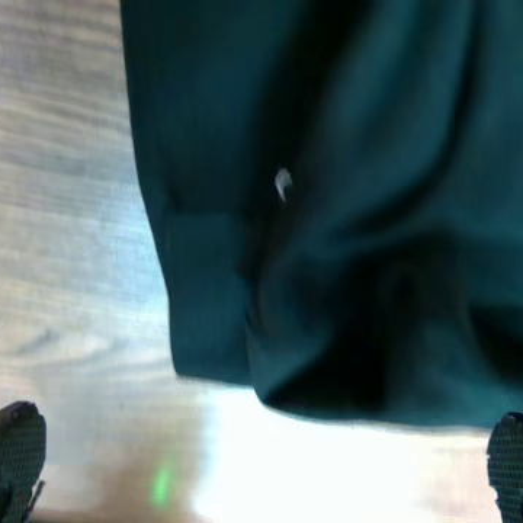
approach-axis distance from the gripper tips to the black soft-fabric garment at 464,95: 4 cm
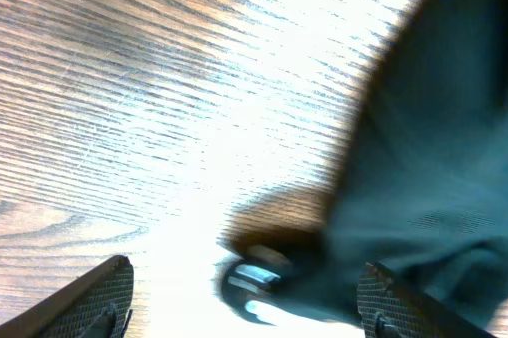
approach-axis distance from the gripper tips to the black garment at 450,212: 6 cm
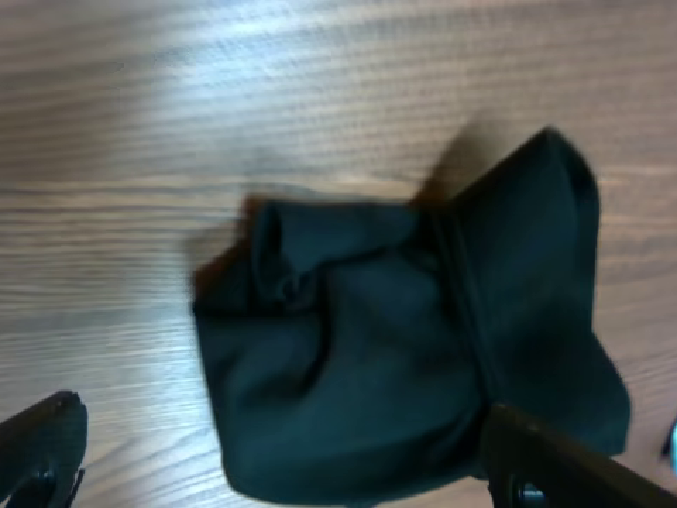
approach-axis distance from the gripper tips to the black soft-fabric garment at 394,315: 14 cm
